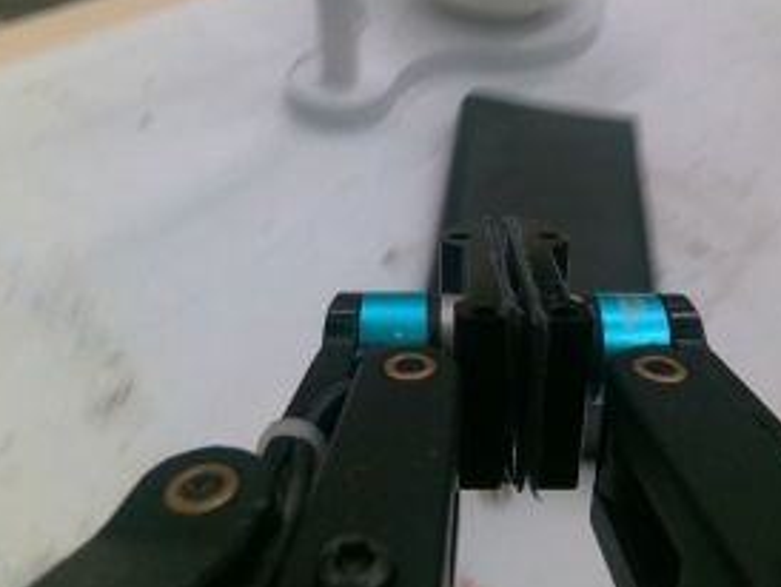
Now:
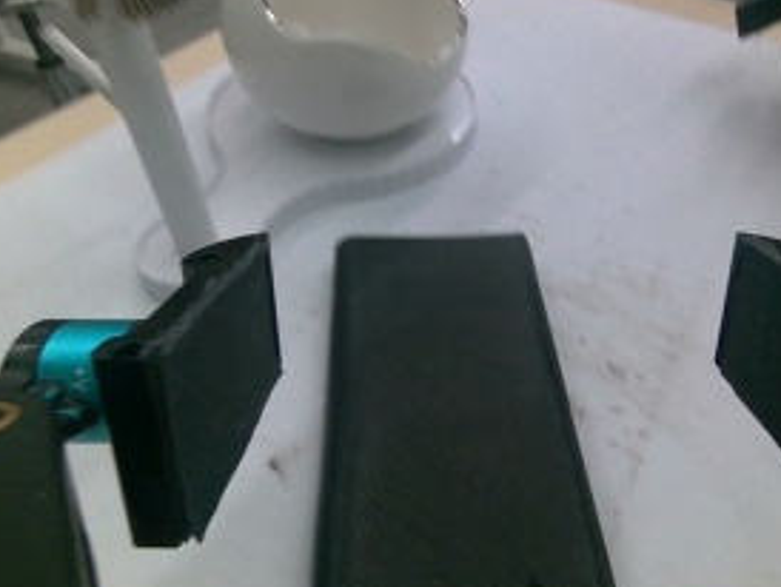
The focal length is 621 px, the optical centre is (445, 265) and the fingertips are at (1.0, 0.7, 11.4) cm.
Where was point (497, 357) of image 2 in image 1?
[595, 210]
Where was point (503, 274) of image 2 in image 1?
[610, 151]
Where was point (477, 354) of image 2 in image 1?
[578, 205]
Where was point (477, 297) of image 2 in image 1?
[584, 162]
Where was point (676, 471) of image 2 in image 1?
[740, 332]
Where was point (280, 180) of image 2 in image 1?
[417, 40]
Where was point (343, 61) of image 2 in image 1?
out of view
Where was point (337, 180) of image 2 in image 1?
[469, 48]
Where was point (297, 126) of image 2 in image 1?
out of view
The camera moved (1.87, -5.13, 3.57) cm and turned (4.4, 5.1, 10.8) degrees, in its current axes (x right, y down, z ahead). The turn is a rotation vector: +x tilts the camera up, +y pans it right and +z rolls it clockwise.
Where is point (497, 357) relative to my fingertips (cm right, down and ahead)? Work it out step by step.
Match in image 1: (595, 210)
Lens distortion: small
Corrected for the turn = (595, 210) rotated by (-4.4, -5.1, -10.8) degrees = (529, 237)
Parallax in y = 237 − 357 = -120 px
Pixels from centre = 237 − 265 = -28 px
Depth = (focal length × move down − pixels from centre × move ahead) ÷ parallax = (621 × (-5.13) − (-28) × 3.57) ÷ (-120) = (-3185.73 − (-99.96)) ÷ (-120) = -3085.77 ÷ (-120) = 25.7 cm
Right of the camera = (x − centre x) × depth ÷ focal length = (497 − 445) × 25.7 ÷ 621 = 2.2 cm
Down from the camera = (y − centre y) × depth ÷ focal length = (357 − 265) × 25.7 ÷ 621 = 3.8 cm
From the fingertips = (right, down, depth) − fingertips = (2.2, 3.8, 25.7) − (1.0, 0.7, 11.4) = (1.2, 3.1, 14.3) cm
Is that point where the fingertips would close? no
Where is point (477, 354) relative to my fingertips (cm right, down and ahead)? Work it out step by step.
Match in image 1: (578, 205)
Lens distortion: small
Corrected for the turn = (578, 205) rotated by (-4.4, -5.1, -10.8) degrees = (512, 235)
Parallax in y = 235 − 354 = -119 px
Pixels from centre = 235 − 265 = -30 px
Depth = (focal length × move down − pixels from centre × move ahead) ÷ parallax = (621 × (-5.13) − (-30) × 3.57) ÷ (-119) = (-3185.73 − (-107.1)) ÷ (-119) = -3078.63 ÷ (-119) = 25.9 cm
Right of the camera = (x − centre x) × depth ÷ focal length = (477 − 445) × 25.9 ÷ 621 = 1.3 cm
Down from the camera = (y − centre y) × depth ÷ focal length = (354 − 265) × 25.9 ÷ 621 = 3.7 cm
From the fingertips = (right, down, depth) − fingertips = (1.3, 3.7, 25.9) − (1.0, 0.7, 11.4) = (0.3, 3.0, 14.5) cm
Is that point where the fingertips would close? no
